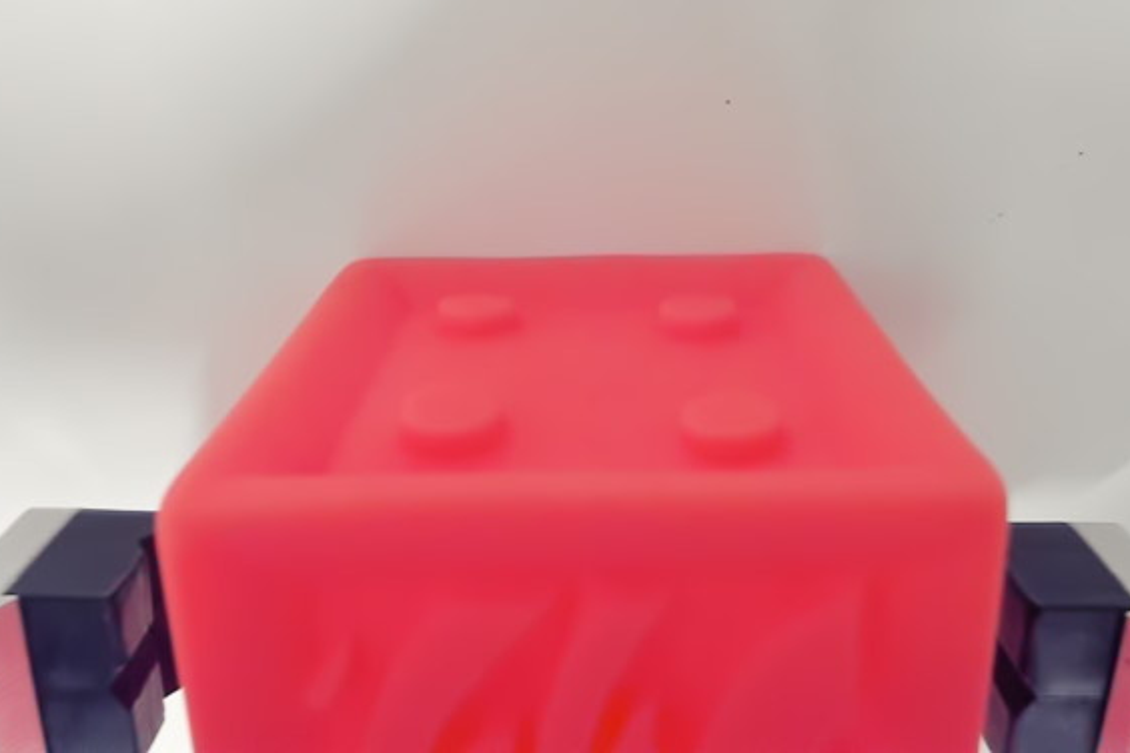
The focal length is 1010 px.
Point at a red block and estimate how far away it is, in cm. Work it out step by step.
Position in the image: (523, 503)
Opposite edges: (165, 504), (1002, 504)
Size in the image = 1002 - 165 = 837 px
Real size ~ 5.5 cm
Distance = focal length * real size / size in the image = 1010 * 5.5 / 837 = 6.6 cm
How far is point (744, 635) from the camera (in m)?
0.068
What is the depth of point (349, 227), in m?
0.111
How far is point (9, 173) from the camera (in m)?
0.110
